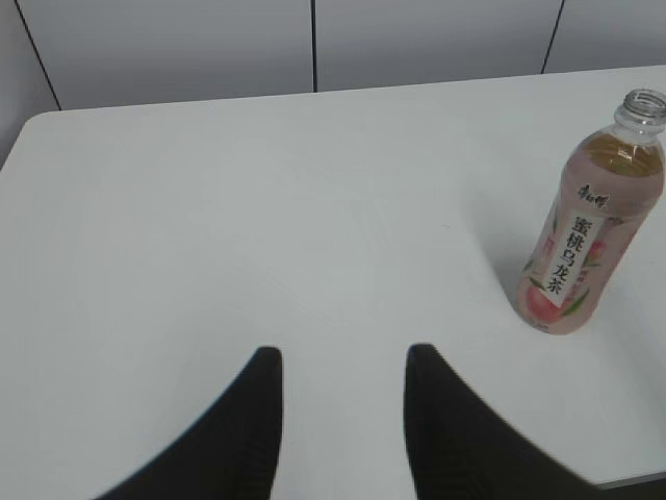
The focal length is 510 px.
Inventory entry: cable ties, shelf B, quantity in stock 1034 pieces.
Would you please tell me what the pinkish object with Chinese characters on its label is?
It is a bottle of peach oolong tea.

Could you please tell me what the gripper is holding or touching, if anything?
Nothing at all

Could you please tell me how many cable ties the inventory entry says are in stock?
The entry says that 1034 pieces are in stock.

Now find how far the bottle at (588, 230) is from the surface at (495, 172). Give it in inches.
10.5 inches.

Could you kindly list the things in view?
In view are a pinkish drink bottle, a white tabletop, grey panels behind it and two dark gripper fingers.

